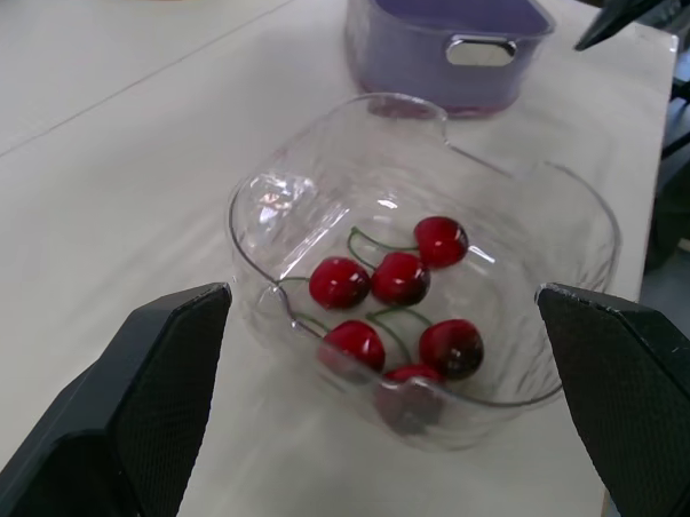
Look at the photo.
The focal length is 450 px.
the surface at column 32, row 355 distance from lens (m) ... 0.201
the surface at column 388, row 310 depth value (m) ... 0.244
measured depth of the surface at column 160, row 16 (m) ... 0.412
the surface at column 447, row 64 depth from viewpoint (m) ... 0.326
